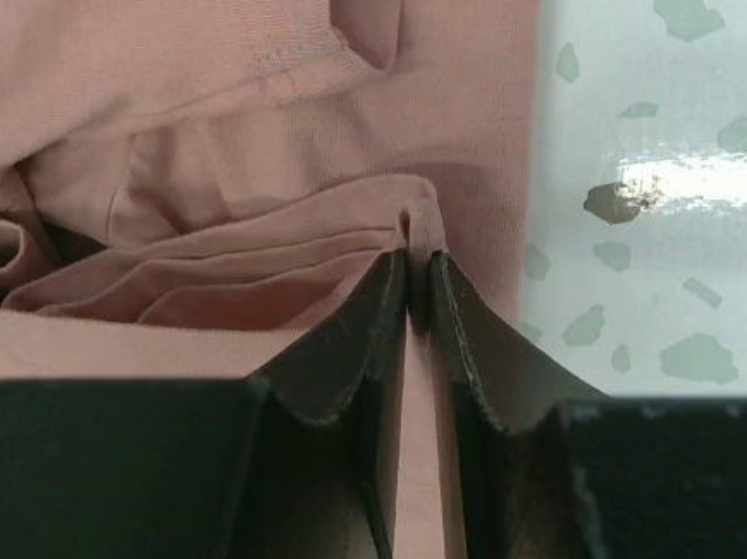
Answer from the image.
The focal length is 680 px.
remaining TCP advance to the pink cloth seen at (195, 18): 4.0 cm.
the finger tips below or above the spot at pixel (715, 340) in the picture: Above.
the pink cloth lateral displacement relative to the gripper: Left 4.8 cm.
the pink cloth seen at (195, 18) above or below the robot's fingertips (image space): Above.
